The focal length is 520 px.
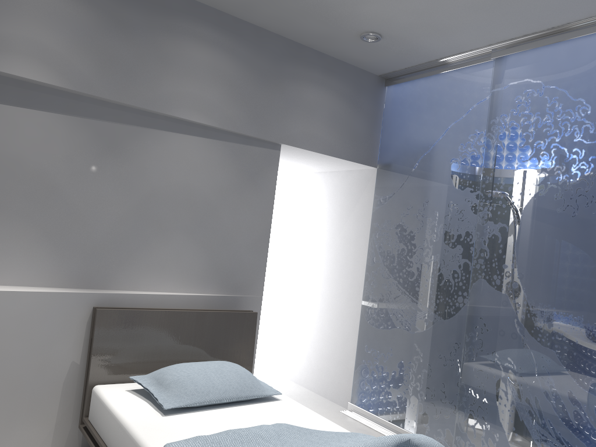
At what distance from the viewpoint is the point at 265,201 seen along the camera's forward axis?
367 cm

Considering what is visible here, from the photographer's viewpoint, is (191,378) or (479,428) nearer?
(191,378)

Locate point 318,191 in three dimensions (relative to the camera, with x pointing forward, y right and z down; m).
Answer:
(4.90, 0.19, -0.31)

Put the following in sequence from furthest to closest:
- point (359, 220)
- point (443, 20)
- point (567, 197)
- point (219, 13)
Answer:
1. point (359, 220)
2. point (219, 13)
3. point (443, 20)
4. point (567, 197)

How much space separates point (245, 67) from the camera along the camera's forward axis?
349cm

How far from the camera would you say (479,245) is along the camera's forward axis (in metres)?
3.34

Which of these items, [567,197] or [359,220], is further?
[359,220]

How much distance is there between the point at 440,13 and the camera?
304cm

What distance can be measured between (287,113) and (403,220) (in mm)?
1191

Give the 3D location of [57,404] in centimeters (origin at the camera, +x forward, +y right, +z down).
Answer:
(279, -130, 98)

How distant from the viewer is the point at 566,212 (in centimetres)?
291

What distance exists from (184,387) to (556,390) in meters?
2.01

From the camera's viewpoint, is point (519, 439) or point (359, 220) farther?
point (359, 220)

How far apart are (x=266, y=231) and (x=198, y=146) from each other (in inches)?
30.4

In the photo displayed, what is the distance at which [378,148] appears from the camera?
4275 mm

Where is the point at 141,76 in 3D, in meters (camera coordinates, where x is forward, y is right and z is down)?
(3.06, -0.93, -0.87)

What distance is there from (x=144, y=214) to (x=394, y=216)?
190 centimetres

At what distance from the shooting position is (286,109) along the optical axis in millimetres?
3703

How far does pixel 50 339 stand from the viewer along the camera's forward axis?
274cm

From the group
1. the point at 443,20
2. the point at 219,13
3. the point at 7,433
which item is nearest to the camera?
the point at 7,433

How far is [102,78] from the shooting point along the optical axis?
2.93m

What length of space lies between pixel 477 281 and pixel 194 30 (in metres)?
2.41

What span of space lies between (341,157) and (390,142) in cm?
44
